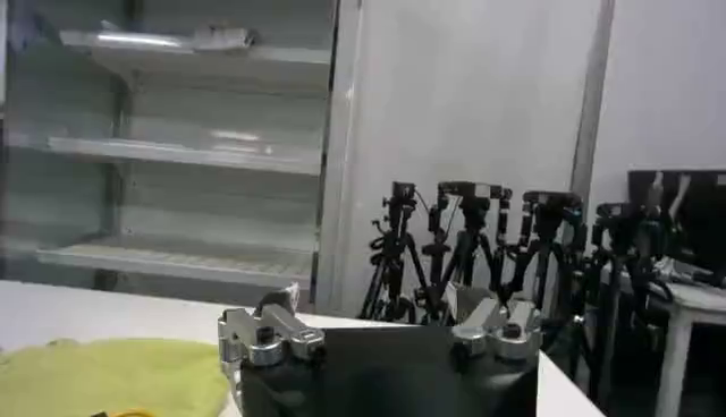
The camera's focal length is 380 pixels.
sensor-to-pixel 43,102 distance: 1.21 metres
sensor-to-pixel 99,313 distance: 0.63 metres
sensor-to-pixel 516,23 distance: 1.71 metres
sensor-to-pixel 700,20 distance: 1.68 metres
sensor-to-pixel 90,223 distance: 1.45 metres
